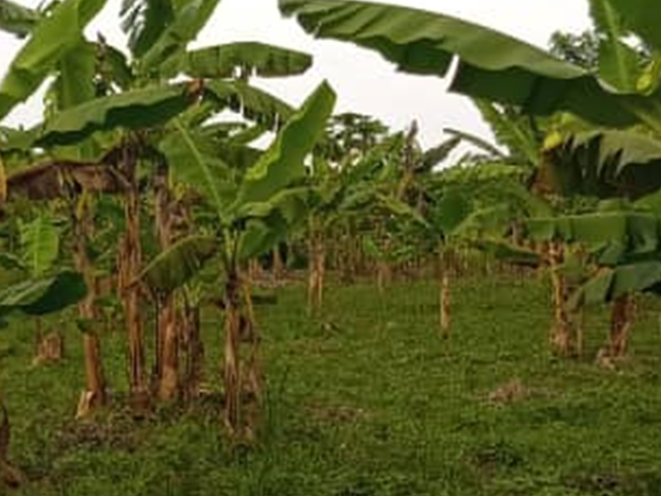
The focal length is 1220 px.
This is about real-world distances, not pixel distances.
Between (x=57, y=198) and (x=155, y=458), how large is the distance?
1943mm

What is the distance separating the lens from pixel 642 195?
4685mm

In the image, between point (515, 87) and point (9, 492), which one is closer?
point (515, 87)

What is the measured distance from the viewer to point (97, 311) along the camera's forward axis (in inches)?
454

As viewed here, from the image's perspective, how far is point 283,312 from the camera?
19755 mm

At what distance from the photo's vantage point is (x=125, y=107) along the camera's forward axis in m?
6.65

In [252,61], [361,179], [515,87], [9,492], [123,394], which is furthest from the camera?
[361,179]

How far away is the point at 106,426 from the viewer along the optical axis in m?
9.03

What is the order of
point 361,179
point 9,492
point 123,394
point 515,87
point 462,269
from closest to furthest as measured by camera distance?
point 515,87, point 9,492, point 123,394, point 361,179, point 462,269

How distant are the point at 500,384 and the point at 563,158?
735 centimetres

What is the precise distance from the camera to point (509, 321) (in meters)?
18.1

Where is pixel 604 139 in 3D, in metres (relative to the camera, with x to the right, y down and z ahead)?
(1.00, -0.39, 4.58)

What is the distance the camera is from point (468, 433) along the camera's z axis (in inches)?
362

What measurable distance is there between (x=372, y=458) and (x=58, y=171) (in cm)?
280

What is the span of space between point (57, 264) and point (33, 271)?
125 inches

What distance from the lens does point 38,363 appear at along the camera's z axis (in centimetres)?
1380

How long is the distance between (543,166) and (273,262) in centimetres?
2320

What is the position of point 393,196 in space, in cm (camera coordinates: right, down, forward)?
(98, -81, 1944)

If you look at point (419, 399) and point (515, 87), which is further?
point (419, 399)

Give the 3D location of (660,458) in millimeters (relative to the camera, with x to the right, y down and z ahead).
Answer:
(2232, 1429, 8274)

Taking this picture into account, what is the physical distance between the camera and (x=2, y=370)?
1331 cm

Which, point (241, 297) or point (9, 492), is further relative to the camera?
point (241, 297)

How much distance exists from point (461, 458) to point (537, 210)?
4.98 metres
